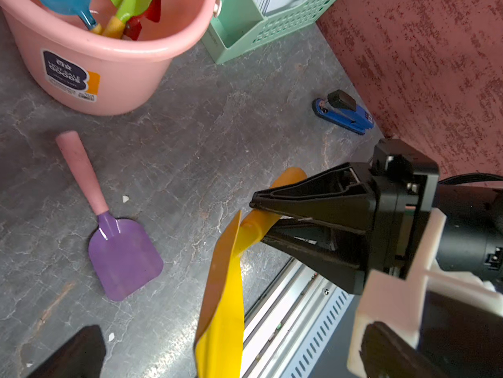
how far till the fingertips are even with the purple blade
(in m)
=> 0.208 m
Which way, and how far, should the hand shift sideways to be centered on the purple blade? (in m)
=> left: 0.135 m
